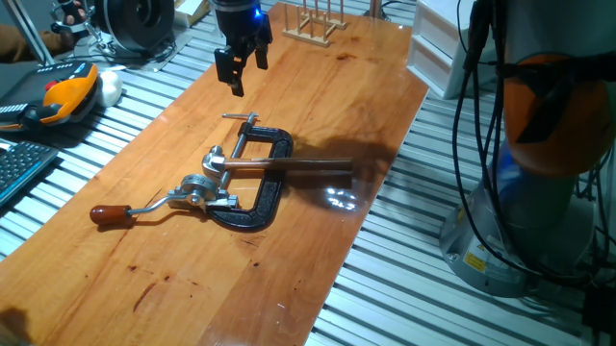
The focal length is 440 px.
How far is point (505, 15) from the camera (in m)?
0.50
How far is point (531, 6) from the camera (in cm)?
46.8
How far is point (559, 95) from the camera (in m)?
0.47
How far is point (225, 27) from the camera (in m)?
0.72
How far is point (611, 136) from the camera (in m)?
0.49
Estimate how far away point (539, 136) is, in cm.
50.0
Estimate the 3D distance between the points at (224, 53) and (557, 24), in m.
0.48
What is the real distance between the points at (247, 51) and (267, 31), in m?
0.08
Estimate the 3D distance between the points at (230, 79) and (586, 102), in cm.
52.0
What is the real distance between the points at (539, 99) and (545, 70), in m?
0.03
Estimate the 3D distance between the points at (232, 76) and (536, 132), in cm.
47.8
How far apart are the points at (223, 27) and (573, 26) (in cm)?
50.1
